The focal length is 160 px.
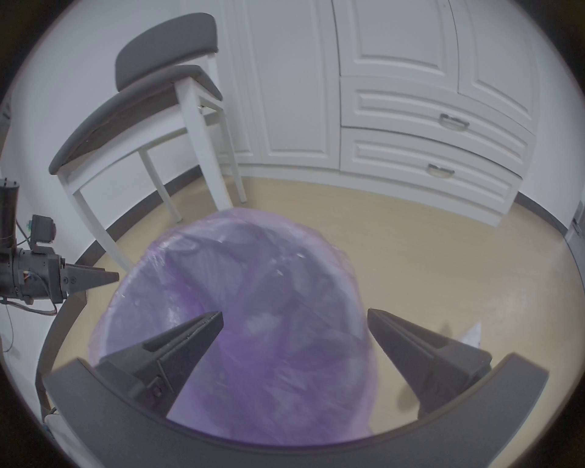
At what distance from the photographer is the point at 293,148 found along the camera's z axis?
659 millimetres

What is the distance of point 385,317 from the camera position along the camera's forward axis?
77 millimetres

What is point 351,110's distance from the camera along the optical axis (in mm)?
448

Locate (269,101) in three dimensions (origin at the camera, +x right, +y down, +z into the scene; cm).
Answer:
(-9.6, -56.2, 54.2)

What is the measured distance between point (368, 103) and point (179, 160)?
1.119 metres

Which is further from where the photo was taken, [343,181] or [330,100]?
[343,181]

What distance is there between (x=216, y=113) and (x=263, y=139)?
11.60 inches

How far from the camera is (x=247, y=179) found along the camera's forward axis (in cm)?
87.6

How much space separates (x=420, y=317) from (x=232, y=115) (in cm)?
104.6

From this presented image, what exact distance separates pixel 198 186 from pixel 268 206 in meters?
0.622

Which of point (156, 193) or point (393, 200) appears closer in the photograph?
point (393, 200)

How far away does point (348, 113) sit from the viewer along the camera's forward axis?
0.460 metres

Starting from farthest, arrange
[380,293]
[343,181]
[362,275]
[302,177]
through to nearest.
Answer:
1. [302,177]
2. [343,181]
3. [362,275]
4. [380,293]

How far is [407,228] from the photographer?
1.512 ft

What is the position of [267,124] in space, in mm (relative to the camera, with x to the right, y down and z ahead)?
(-113, -498, 623)

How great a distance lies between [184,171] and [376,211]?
1185 mm

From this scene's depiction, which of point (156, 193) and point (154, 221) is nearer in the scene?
point (154, 221)

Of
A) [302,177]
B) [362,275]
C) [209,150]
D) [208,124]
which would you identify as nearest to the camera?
[209,150]

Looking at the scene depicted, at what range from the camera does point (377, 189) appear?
62.0cm

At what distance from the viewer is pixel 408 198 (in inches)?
22.46

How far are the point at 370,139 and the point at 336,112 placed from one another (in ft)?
0.524

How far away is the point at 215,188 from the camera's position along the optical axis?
0.826ft

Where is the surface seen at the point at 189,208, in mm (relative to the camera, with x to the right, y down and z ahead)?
(-524, -135, 716)
